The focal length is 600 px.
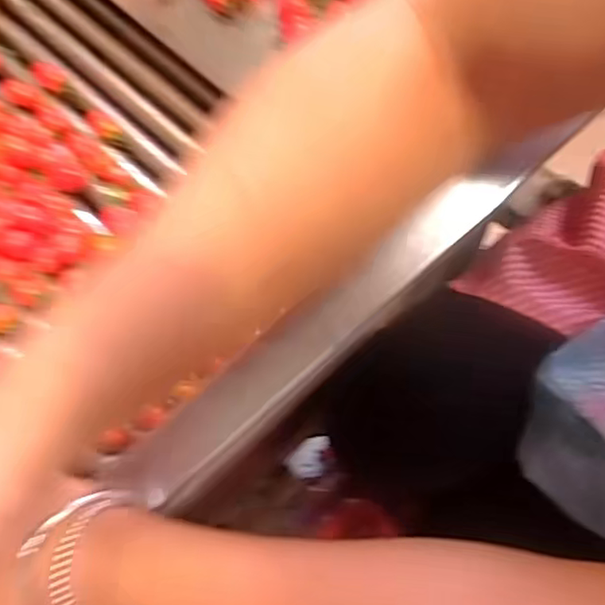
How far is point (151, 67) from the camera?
0.689m

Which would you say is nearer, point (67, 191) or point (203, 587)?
point (203, 587)

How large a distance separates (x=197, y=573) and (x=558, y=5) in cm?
25.2

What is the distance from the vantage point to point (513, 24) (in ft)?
0.720

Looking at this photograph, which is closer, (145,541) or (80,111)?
(145,541)

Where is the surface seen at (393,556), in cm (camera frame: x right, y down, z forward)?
(3.7, 10.2, 23.1)

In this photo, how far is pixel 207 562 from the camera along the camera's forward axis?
0.801ft

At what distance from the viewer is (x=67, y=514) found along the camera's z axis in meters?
0.280

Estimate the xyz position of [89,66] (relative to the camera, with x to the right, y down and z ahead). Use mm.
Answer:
(-214, -241, 694)

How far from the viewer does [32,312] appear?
0.537m

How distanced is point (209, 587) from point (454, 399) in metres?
0.284

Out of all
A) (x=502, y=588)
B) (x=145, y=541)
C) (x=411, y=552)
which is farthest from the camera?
(x=145, y=541)

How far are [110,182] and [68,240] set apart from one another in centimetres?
7.7

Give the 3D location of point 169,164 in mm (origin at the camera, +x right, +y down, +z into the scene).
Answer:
(-124, -132, 633)

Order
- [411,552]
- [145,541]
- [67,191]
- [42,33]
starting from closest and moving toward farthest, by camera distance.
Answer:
[411,552] → [145,541] → [67,191] → [42,33]

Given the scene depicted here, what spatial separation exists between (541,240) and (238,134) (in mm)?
251

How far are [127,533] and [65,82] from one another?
52.6 cm

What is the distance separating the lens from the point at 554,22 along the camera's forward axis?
21.2cm

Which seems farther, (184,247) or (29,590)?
(29,590)

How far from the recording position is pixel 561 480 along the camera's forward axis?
13.99 inches

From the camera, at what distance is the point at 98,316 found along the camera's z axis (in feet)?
0.731

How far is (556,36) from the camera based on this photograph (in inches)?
8.41

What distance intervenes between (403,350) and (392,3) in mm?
284
